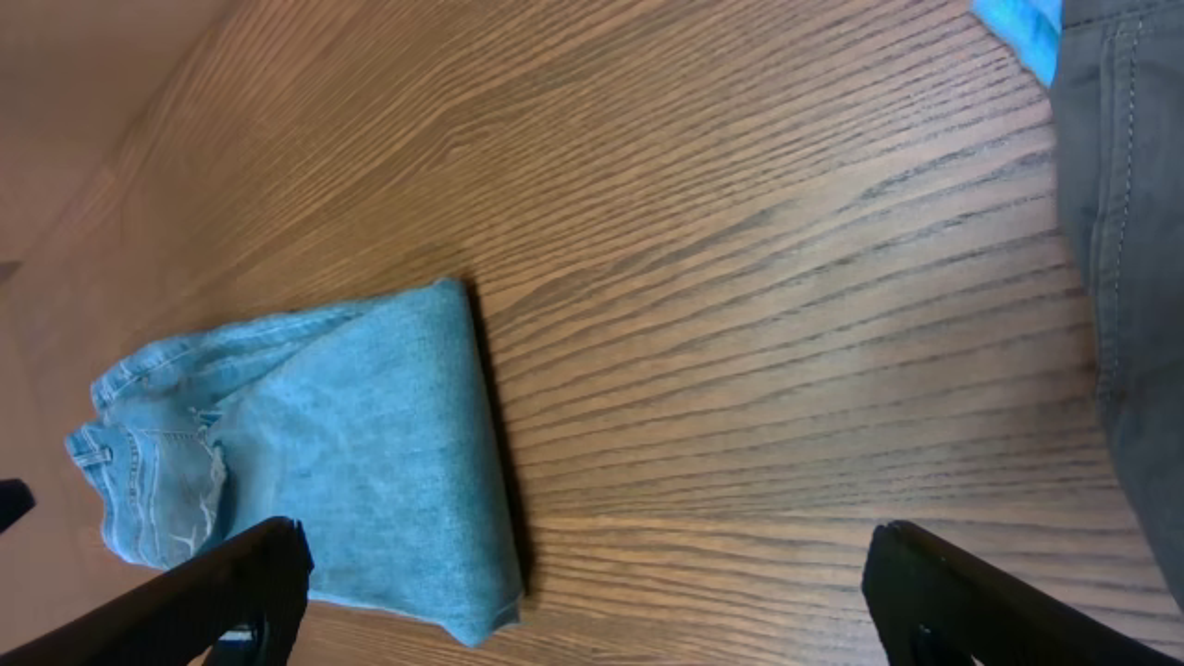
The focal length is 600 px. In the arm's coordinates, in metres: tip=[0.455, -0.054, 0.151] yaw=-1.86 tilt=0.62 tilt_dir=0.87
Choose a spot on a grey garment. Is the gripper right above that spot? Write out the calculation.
Grey garment: pixel (1120, 67)
Going straight down, the gripper lands at: (821, 356)
Error right in the image ~ 0.069 m
Error up in the image ~ 0.087 m
Image right, in the arm's axes = (cos(yaw), sin(yaw)) = (cos(-1.86), sin(-1.86)) = (-0.285, -0.958)
Image up, in the arm's axes = (-sin(yaw), cos(yaw)) = (0.958, -0.285)
Move = error right * image right + error up * image up = 0.069 * (-0.285, -0.958) + 0.087 * (0.958, -0.285) = (0.064, -0.091) m
Target = tip + move = (0.455, -0.054) + (0.064, -0.091) = (0.519, -0.145) m
Length of the move = sqrt(0.064**2 + (-0.091)**2) = 0.111 m
Lined up (within 0.02 m)? 0.111 >= 0.02, so no
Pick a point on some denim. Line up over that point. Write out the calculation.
Denim: pixel (306, 415)
Going straight down, the gripper lands at: (821, 356)
Error right in the image ~ -0.323 m
Error up in the image ~ -0.083 m
Image right, in the arm's axes = (cos(yaw), sin(yaw)) = (cos(-1.86), sin(-1.86)) = (-0.285, -0.958)
Image up, in the arm's axes = (-sin(yaw), cos(yaw)) = (0.958, -0.285)
Move = error right * image right + error up * image up = -0.323 * (-0.285, -0.958) + (-0.083) * (0.958, -0.285) = (0.013, 0.333) m
Target = tip + move = (0.455, -0.054) + (0.013, 0.333) = (0.468, 0.279) m
Length of the move = sqrt(0.013**2 + 0.333**2) = 0.333 m
Lined up before the move (within 0.02 m)? 0.333 >= 0.02, so no
